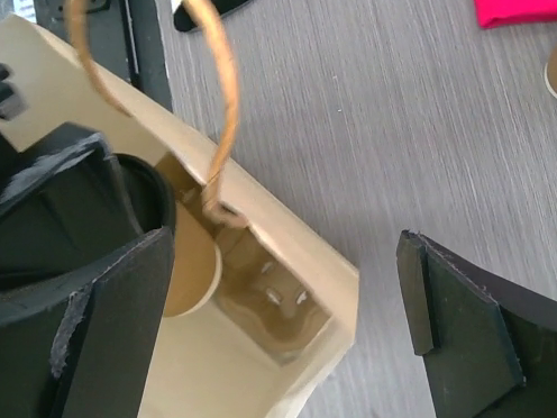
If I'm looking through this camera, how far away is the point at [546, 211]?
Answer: In camera coordinates, the point at [546, 211] has a depth of 0.402 meters.
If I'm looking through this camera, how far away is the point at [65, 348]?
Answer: In camera coordinates, the point at [65, 348] has a depth of 0.085 meters.
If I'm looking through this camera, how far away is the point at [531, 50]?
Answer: In camera coordinates, the point at [531, 50] has a depth of 0.409 meters.
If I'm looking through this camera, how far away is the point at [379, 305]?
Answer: In camera coordinates, the point at [379, 305] has a depth of 0.426 meters.
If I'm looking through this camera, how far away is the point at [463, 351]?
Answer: In camera coordinates, the point at [463, 351] has a depth of 0.097 meters.
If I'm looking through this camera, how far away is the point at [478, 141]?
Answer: In camera coordinates, the point at [478, 141] has a depth of 0.415 meters.
